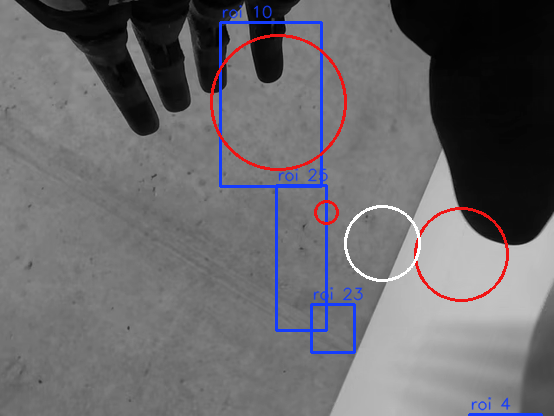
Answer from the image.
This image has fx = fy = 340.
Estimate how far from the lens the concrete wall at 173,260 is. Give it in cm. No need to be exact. 53cm from the camera.
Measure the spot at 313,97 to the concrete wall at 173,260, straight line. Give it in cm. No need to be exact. Close to 40cm.
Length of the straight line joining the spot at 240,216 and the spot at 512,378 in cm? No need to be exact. It comes to 41cm.
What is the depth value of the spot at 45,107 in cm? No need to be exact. I'd estimate 57cm.
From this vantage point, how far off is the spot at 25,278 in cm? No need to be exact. The depth is 48cm.
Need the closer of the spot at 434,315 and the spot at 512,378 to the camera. It's the spot at 512,378.
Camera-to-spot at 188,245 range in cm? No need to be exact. It's roughly 54cm from the lens.
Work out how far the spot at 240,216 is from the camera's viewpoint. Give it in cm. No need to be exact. Close to 57cm.
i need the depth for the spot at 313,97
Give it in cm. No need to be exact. Close to 66cm.
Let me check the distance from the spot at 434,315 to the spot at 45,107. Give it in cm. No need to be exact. Estimated: 66cm.
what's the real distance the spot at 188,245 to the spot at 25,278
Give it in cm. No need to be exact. Roughly 23cm.
